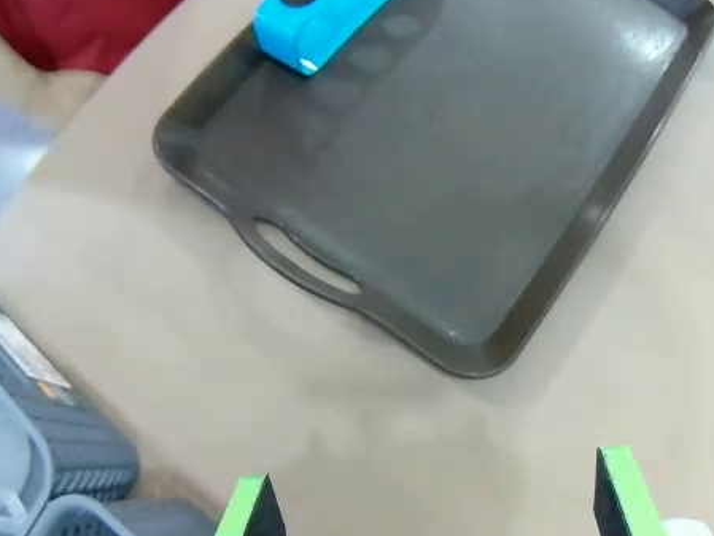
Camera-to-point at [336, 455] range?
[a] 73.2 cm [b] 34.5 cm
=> b
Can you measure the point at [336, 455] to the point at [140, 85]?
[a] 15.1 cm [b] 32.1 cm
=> b
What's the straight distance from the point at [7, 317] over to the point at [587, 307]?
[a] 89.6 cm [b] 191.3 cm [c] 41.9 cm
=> c
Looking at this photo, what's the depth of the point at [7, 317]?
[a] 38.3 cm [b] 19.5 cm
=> a
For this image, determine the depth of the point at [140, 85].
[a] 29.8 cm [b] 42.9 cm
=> b
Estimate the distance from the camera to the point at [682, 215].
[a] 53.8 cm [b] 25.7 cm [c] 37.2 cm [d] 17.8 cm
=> c
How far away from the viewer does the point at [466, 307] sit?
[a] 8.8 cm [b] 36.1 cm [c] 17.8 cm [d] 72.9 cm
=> b
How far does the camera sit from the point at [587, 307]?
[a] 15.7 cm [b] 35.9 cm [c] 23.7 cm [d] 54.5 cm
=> b
